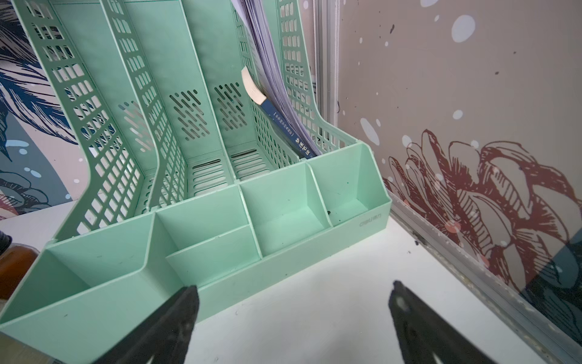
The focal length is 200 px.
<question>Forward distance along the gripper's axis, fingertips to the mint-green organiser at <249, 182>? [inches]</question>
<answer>5.2 in.</answer>
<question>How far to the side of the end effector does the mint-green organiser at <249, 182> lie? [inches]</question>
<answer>1.8 in left.</answer>
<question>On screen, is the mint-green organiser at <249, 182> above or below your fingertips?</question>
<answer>Above.</answer>
